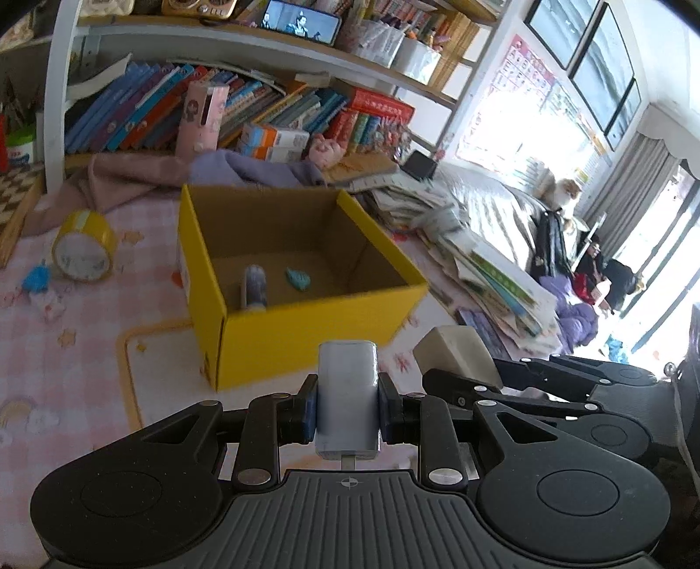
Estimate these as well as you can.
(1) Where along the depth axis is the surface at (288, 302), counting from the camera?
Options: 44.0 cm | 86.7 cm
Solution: 44.0 cm
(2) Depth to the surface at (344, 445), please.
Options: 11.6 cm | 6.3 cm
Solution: 11.6 cm
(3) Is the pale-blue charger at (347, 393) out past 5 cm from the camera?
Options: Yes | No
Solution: Yes
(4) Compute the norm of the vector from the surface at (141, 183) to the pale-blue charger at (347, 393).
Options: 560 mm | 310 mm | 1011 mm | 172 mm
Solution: 560 mm
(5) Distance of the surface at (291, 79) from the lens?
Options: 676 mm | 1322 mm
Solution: 676 mm
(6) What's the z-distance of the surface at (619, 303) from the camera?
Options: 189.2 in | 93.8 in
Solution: 93.8 in
